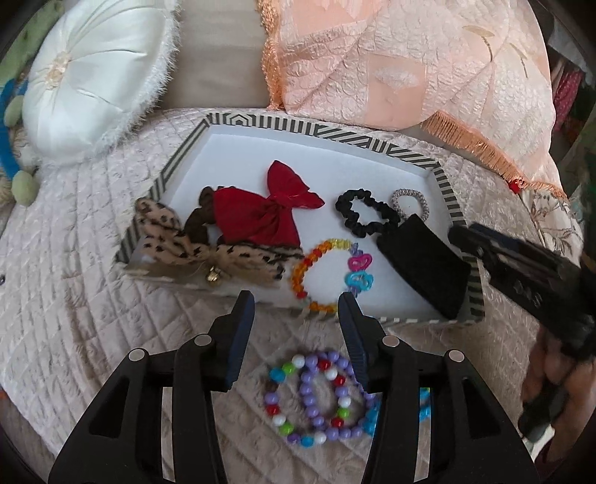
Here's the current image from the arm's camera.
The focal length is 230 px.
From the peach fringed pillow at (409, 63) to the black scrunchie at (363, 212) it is 285 millimeters.
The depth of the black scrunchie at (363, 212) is 240 millimeters.
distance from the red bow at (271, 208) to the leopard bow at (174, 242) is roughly 86 millimeters
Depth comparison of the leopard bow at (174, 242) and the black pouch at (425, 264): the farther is the black pouch.
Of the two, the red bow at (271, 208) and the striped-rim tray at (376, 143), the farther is the striped-rim tray.
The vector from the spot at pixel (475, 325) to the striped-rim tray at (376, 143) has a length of 257 millimeters.
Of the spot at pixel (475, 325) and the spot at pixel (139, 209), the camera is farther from the spot at pixel (475, 325).
